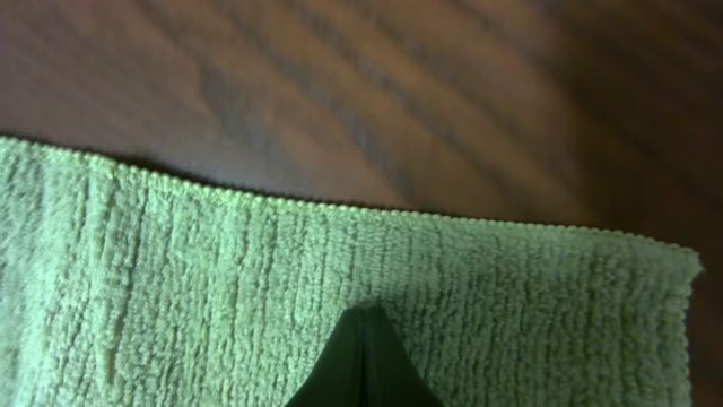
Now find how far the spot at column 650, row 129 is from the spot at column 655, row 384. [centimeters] 6.5 cm.
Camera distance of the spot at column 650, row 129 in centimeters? 9.3 cm.
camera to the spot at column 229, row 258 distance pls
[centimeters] 10.0 cm.
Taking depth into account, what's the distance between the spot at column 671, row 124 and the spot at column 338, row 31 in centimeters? 8.9 cm.
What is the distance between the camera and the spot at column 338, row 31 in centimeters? 9.8 cm.
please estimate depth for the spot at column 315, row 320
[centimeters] 10.0 cm.
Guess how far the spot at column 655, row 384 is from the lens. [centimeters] 9.3 cm.
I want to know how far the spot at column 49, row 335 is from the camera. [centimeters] 10.3 cm.
